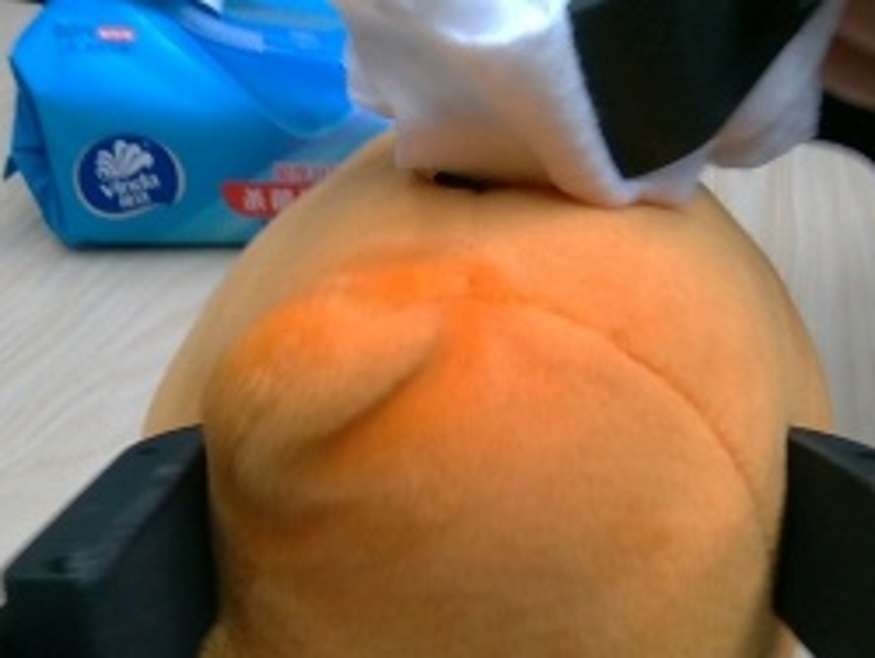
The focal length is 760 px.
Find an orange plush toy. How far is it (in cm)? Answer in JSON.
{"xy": [491, 526], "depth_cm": 7.0}
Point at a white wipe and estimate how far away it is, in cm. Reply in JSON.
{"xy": [474, 89], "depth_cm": 7.6}
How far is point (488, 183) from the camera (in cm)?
8.1
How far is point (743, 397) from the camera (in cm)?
7.8
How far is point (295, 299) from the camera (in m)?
0.074
